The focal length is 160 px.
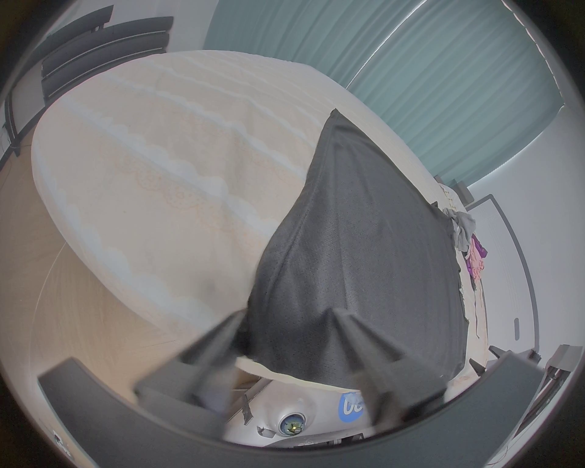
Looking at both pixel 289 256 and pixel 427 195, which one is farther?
pixel 427 195

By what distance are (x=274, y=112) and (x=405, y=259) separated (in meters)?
0.281

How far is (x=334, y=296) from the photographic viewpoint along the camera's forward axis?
11.6cm

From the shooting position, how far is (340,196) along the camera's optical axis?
0.173 m

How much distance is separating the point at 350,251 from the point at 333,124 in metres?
0.254

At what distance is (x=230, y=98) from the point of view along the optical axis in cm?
16.1

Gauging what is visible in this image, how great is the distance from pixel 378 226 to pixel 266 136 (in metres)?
0.175

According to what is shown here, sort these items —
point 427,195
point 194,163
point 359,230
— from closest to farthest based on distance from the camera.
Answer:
point 194,163, point 359,230, point 427,195

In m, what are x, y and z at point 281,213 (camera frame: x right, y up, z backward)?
(-0.009, 0.016, -0.126)

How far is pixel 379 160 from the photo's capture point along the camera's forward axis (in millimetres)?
305

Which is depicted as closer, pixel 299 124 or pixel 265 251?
pixel 265 251

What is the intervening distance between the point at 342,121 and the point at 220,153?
0.985 feet

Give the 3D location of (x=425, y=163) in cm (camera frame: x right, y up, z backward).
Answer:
(142.8, 76.1, -129.4)

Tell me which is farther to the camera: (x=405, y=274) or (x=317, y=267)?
(x=405, y=274)

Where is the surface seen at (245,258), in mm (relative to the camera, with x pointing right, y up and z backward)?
(-30, -16, -99)

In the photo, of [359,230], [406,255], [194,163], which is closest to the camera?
[194,163]

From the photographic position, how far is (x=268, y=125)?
0.169 meters

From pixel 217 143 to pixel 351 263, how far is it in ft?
0.544

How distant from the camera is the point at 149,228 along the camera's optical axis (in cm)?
7.5

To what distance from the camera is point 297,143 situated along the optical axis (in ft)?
0.593

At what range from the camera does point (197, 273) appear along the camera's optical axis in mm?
82

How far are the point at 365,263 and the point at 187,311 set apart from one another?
0.517 ft

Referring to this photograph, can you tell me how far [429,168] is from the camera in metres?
1.317
